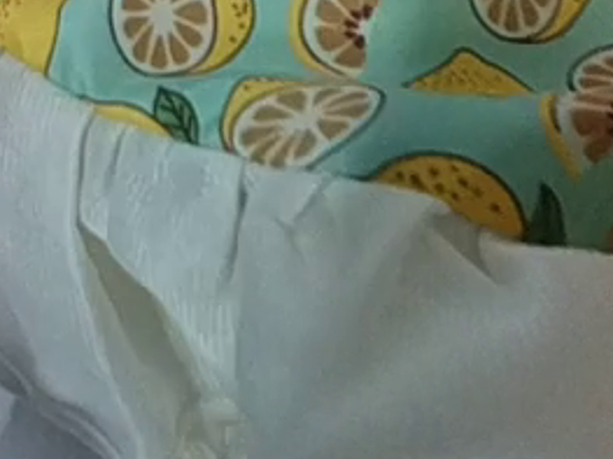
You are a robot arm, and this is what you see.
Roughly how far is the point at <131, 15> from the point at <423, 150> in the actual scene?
0.05 metres
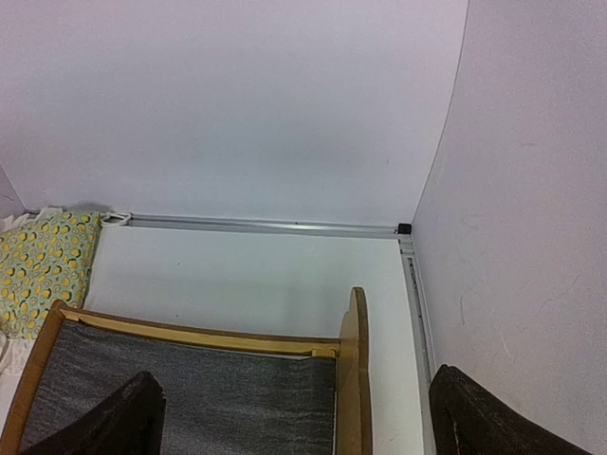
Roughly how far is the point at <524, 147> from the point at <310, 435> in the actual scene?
0.43 metres
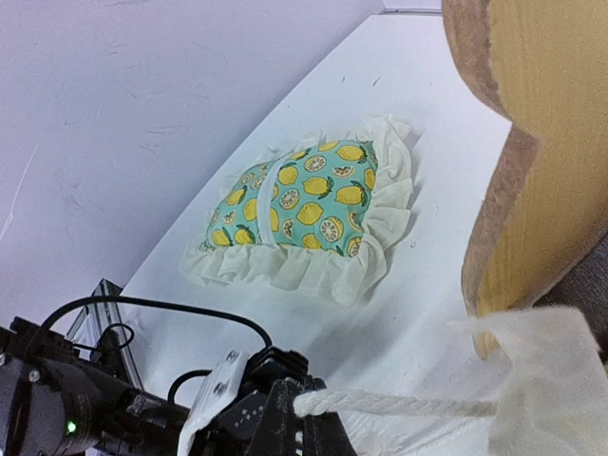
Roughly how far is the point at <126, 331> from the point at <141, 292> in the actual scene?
0.07 metres
